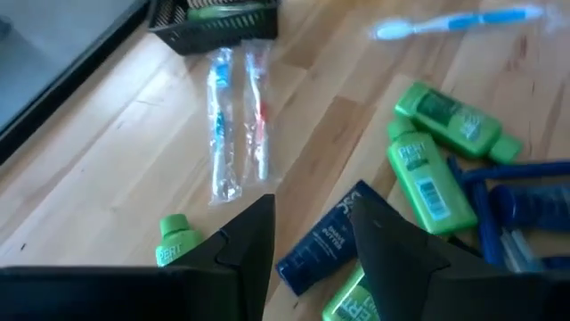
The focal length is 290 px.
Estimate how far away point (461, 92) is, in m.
0.272
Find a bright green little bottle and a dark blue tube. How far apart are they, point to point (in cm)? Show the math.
Bright green little bottle: pixel (464, 128), depth ≈ 22.9 cm
Dark blue tube: pixel (325, 249), depth ≈ 20.8 cm
Difference across the image ≈ 14.5 cm
Depth difference = 22.9 - 20.8 = 2.1 cm
Distance = √(difference across the image² + depth difference²) = √(14.5² + 2.1²) = 14.7 cm
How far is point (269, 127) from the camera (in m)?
0.293
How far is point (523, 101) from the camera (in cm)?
25.7
